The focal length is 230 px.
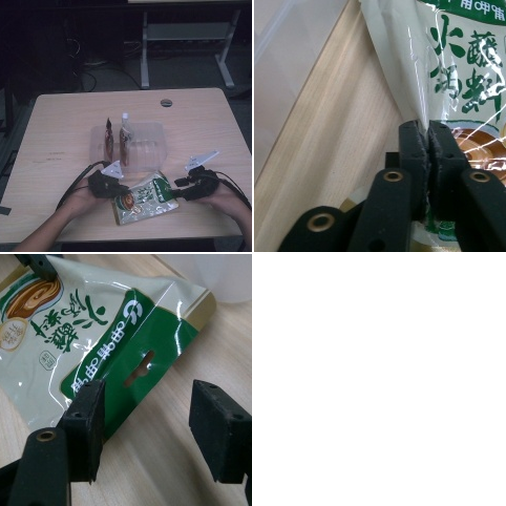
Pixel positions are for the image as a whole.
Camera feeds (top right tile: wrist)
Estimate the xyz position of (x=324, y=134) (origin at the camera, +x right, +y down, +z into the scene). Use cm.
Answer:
(-2.8, 0.5, 12.2)

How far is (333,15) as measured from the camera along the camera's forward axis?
140 millimetres

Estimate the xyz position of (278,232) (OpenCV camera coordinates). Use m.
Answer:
(-0.044, 0.047, 0.105)

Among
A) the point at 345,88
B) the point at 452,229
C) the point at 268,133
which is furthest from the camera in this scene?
the point at 345,88

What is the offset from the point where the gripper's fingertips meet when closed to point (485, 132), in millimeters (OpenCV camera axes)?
(35, -4, 4)

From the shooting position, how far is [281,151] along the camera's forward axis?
119 millimetres

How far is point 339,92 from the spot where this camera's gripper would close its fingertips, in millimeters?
54

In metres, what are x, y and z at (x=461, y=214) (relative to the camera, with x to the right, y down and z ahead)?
(0.025, 0.028, 0.069)

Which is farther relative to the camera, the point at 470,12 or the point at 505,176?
the point at 470,12

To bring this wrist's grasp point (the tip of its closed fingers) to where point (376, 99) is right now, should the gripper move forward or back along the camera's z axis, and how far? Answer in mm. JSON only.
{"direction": "forward", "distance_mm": 18}

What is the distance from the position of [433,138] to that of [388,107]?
0.046 metres

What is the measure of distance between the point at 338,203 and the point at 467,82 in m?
0.093

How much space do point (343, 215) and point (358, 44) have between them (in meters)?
0.113

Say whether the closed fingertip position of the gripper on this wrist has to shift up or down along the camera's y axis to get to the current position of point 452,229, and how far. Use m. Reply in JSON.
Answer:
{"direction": "down", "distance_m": 0.032}

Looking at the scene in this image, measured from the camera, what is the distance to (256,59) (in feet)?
0.269

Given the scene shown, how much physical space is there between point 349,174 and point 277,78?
5.4cm

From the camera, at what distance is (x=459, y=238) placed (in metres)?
0.071

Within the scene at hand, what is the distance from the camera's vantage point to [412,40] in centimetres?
10.0

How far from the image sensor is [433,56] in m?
0.113

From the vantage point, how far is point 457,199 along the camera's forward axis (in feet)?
0.236

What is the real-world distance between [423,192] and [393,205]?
0.022 meters

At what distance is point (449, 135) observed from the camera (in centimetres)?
8.6

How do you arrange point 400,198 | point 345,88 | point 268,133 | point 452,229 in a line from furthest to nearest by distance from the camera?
point 345,88
point 268,133
point 452,229
point 400,198

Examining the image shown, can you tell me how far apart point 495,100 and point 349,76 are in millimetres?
84

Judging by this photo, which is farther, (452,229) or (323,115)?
(323,115)

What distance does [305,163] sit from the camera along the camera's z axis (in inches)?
4.58

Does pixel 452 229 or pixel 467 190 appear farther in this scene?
pixel 452 229
